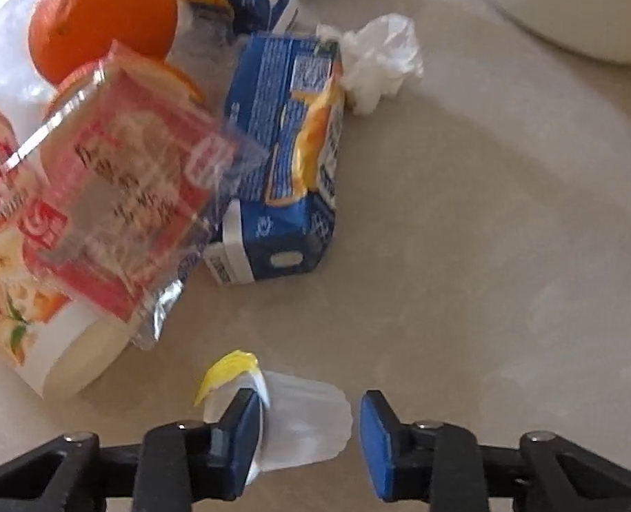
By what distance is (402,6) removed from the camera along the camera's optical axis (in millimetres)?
289

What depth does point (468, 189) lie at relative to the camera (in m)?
0.238

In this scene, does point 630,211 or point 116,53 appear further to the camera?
point 630,211

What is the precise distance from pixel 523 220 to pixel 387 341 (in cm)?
9.2

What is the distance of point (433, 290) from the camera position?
0.219 metres

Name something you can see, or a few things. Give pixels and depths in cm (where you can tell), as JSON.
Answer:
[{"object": "red snack wrapper", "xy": [130, 202], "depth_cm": 17.1}, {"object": "peeled yellow lid", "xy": [225, 373]}, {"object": "small white jelly cup", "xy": [307, 424]}]

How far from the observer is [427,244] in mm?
227

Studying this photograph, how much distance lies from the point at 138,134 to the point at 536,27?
0.801 ft

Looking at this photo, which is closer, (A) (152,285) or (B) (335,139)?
(A) (152,285)

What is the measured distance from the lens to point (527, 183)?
24.1 cm

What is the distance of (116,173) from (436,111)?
166mm

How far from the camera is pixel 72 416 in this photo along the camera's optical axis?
0.195 metres

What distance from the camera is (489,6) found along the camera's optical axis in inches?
11.55

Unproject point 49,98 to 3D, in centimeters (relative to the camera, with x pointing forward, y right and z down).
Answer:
(24.9, -14.9, -9.0)

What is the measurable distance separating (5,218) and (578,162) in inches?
10.77

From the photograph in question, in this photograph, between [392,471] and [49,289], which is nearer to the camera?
[392,471]

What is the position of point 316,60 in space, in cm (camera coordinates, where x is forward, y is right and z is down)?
(22.2, 0.0, -9.0)

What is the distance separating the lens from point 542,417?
0.645 ft
